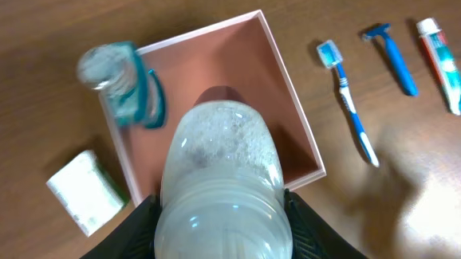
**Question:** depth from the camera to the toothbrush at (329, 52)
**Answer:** ~14.5 in

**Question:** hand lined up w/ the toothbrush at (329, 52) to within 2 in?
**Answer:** no

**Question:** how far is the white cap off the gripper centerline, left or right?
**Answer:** 11.7 in to the right

